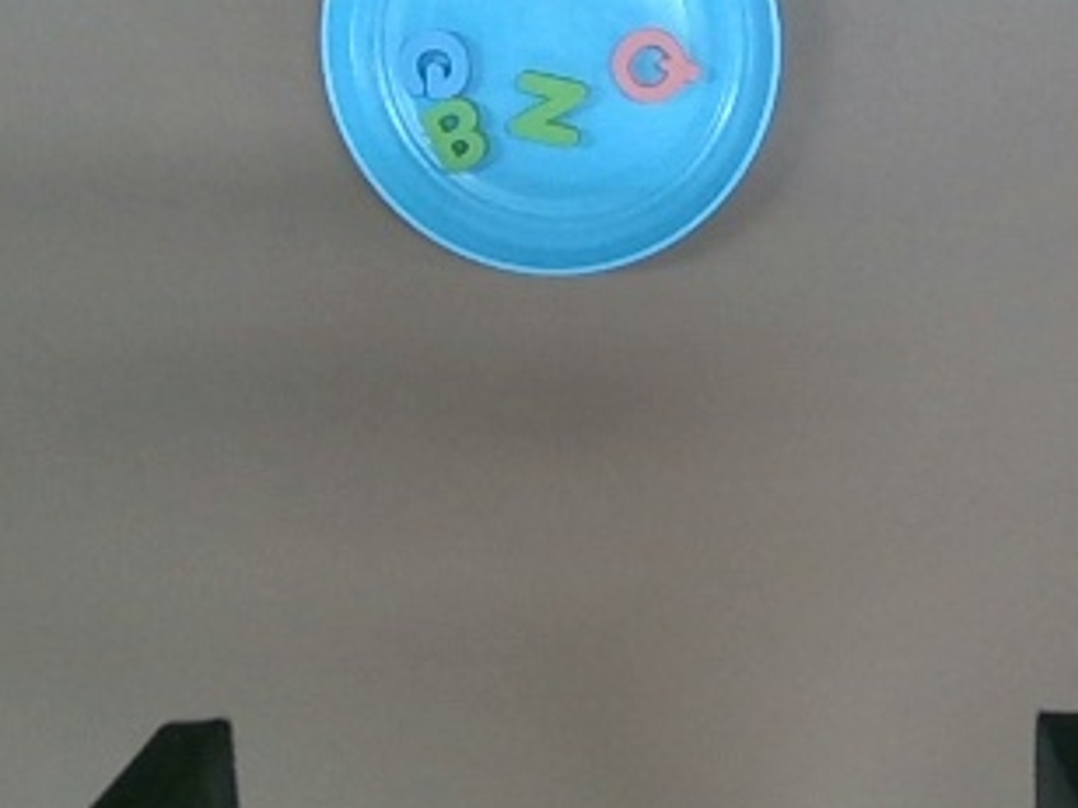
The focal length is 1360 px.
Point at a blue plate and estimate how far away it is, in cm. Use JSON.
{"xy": [551, 15], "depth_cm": 59.8}
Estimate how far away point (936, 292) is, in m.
0.62
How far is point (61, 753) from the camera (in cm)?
68.9
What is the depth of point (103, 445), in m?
0.66
